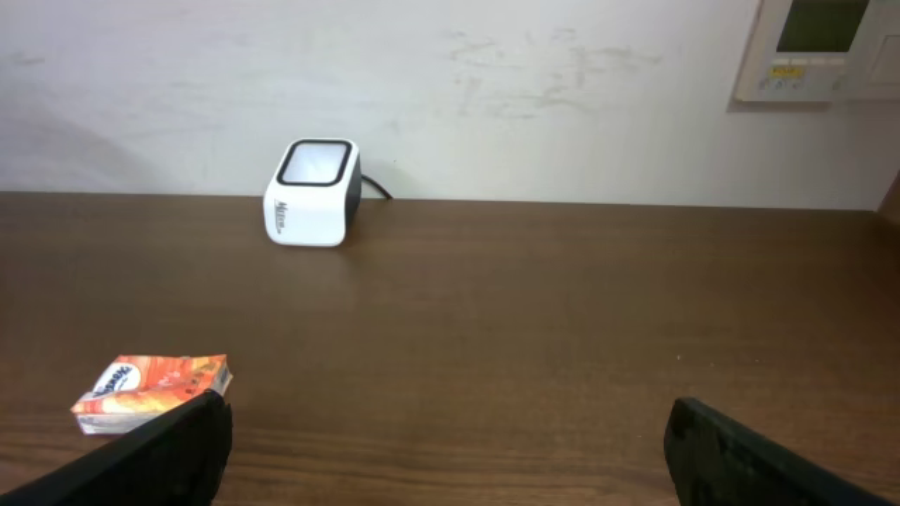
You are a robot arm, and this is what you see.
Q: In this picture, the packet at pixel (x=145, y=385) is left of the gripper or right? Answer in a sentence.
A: Relative to my fingers, the packet at pixel (x=145, y=385) is on my left.
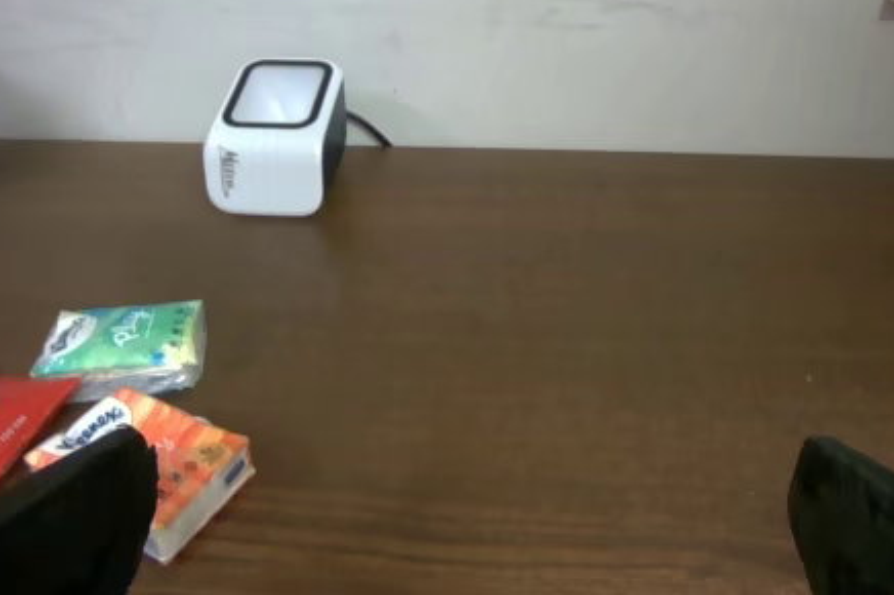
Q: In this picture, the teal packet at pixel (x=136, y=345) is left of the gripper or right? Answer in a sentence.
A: Relative to my fingers, the teal packet at pixel (x=136, y=345) is on my left.
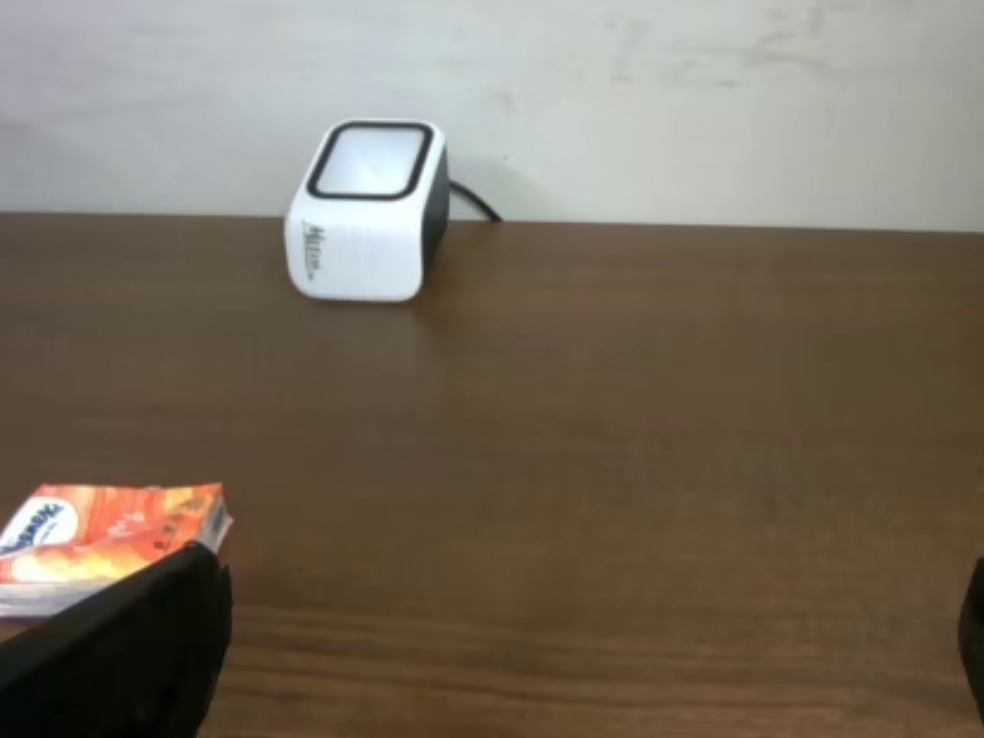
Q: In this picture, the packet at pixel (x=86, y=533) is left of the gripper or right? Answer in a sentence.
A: Relative to my fingers, the packet at pixel (x=86, y=533) is on my left.
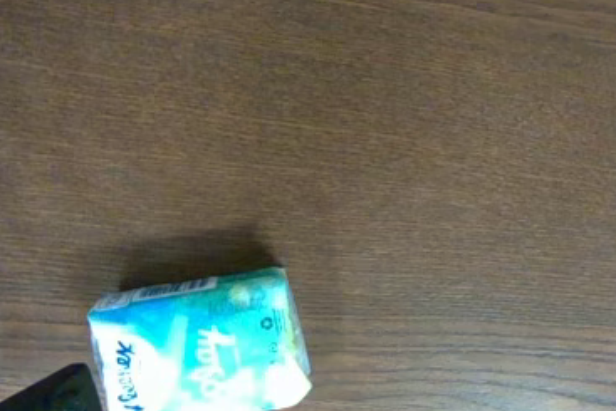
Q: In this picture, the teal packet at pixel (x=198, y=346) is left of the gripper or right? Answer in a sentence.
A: Relative to my fingers, the teal packet at pixel (x=198, y=346) is on my left.
